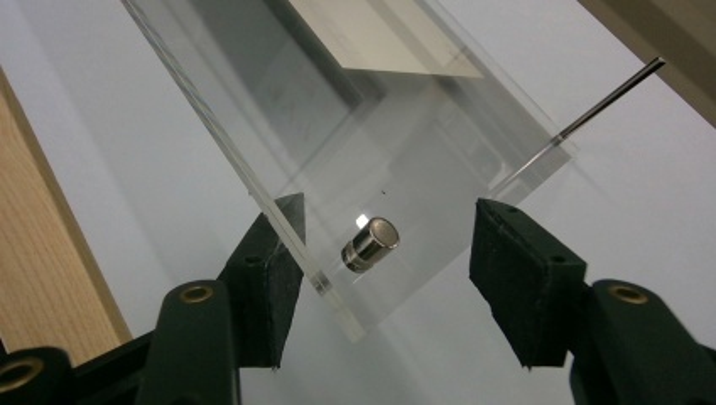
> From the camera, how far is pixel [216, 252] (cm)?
Its depth is about 13.8 cm.
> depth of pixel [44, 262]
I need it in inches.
It's about 5.3 in away.
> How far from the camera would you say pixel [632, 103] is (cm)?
The depth is 32.2 cm.
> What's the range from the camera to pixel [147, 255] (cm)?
Close to 13.1 cm.
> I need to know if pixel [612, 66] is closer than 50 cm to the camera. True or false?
true
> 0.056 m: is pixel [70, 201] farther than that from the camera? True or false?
true
